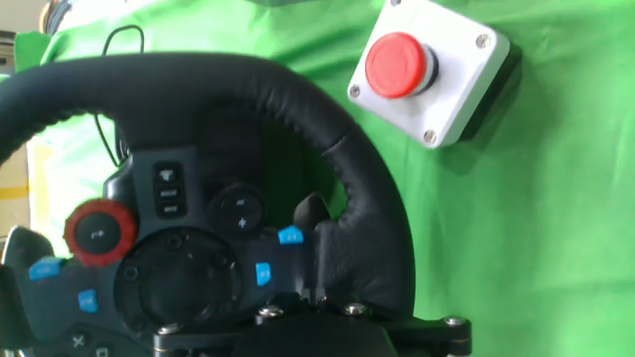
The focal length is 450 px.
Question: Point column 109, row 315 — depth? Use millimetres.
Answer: 243 millimetres

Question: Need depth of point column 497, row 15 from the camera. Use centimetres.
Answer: 28.8 centimetres

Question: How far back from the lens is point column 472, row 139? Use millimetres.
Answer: 307 millimetres

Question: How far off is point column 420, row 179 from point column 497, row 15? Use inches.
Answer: 4.8 inches

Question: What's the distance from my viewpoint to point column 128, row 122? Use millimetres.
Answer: 230 millimetres

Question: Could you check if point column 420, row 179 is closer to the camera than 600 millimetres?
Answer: Yes

